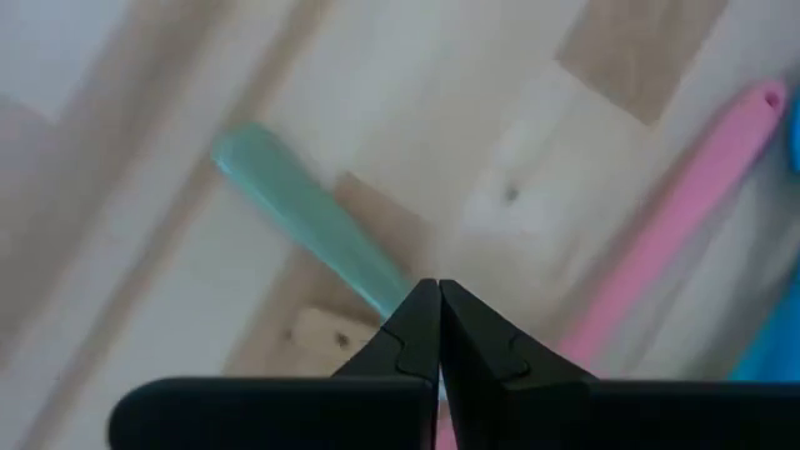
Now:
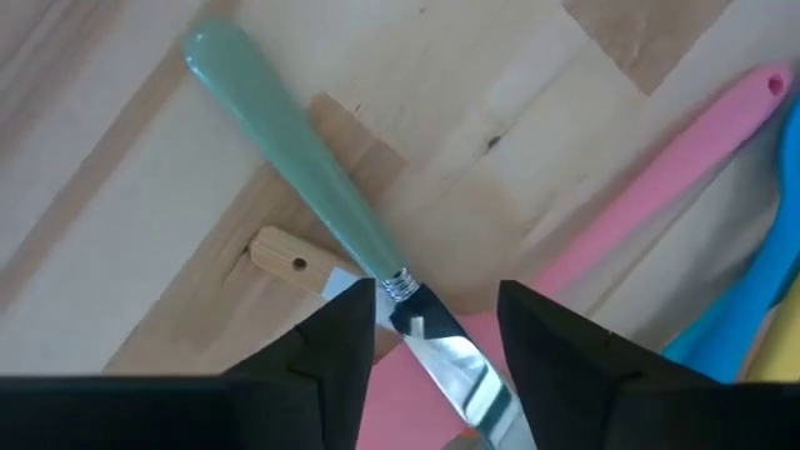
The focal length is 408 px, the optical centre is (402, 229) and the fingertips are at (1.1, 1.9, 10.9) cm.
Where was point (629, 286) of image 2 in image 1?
[674, 319]
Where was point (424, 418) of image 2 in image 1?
out of view
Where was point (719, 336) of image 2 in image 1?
[786, 356]
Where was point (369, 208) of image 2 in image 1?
[404, 274]
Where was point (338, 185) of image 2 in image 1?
[370, 256]
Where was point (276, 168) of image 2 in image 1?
[309, 248]
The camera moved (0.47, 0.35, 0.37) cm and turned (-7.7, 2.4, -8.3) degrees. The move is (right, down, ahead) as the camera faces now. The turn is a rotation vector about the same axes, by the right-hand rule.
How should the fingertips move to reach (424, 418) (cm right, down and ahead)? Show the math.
In image 1: out of view, so can't triangulate
Estimated depth ≈ 14.2 cm
Right of the camera = (x - centre x) * depth / focal length = (424 - 402) * 14.2 / 408 = 0.8 cm
Down from the camera = (y - centre y) * depth / focal length = (418 - 229) * 14.2 / 408 = 6.6 cm
From the fingertips = (right, down, depth) - fingertips = (0.8, 6.6, 14.2) - (1.1, 1.9, 10.9) = (-0.3, 4.7, 3.3) cm
Would the fingertips close on that exact spot? no
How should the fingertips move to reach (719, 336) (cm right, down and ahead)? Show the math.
In image 1: (786, 356)
Lens distortion: small
Corrected for the turn = (786, 356) rotated by (7.7, -2.4, 8.3) degrees = (725, 343)
Disparity in y = 343 - 336 = 7 px, too small to triangulate
Estimated depth ≈ 14.5 cm
Right of the camera ≈ 11.4 cm
Down from the camera ≈ 3.9 cm
From the fingertips = (right, down, depth) - fingertips = (11.4, 3.9, 14.5) - (1.1, 1.9, 10.9) = (10.3, 2.0, 3.6) cm
Would the fingertips close on that exact spot? no
